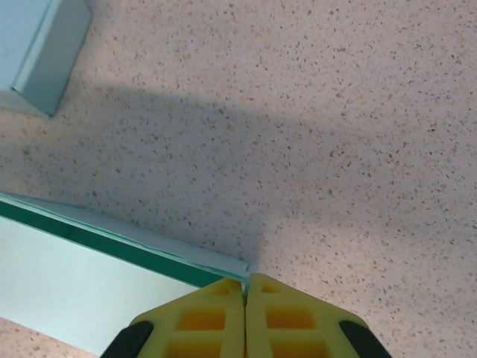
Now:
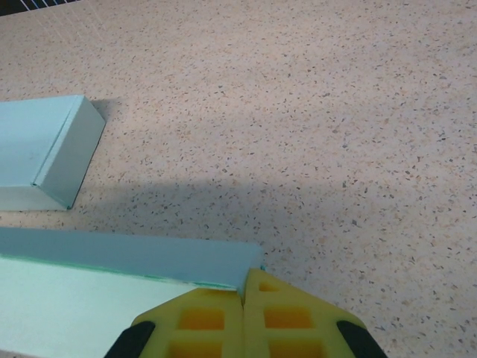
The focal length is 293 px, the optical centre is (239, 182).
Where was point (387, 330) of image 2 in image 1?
[330, 284]
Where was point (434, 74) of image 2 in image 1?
[452, 56]
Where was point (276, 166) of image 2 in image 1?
[272, 119]
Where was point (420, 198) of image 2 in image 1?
[392, 182]
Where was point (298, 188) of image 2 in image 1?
[289, 147]
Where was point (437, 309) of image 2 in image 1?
[372, 275]
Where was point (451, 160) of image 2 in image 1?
[430, 153]
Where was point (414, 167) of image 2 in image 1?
[397, 151]
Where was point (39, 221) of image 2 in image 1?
[17, 123]
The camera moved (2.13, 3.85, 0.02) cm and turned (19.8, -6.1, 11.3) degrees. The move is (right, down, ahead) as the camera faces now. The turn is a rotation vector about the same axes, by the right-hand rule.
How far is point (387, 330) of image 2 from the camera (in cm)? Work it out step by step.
In image 1: (330, 284)
Lens distortion: small
With the camera's turn undone = (330, 284) rotated by (-19.8, 6.1, -11.3) degrees = (424, 397)
Disparity in y = 397 - 330 = 67 px
Pixels from centre = 397 - 182 = 215 px
Depth = (focal length * move down - pixels from centre * move ahead) / disparity = (293 * 3.85 - 215 * 0.02) / 67 = (1128.05 - 4.3) / 67 = 1123.75 / 67 = 16.8 cm
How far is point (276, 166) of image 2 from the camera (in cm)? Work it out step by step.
In image 1: (272, 119)
Lens distortion: small
With the camera's turn undone = (272, 119) rotated by (-19.8, 6.1, -11.3) degrees = (300, 212)
Disparity in y = 212 - 166 = 46 px
Pixels from centre = 212 - 182 = 30 px
Depth = (focal length * move down - pixels from centre * move ahead) / disparity = (293 * 3.85 - 30 * 0.02) / 46 = (1128.05 - 0.6) / 46 = 1127.45 / 46 = 24.5 cm
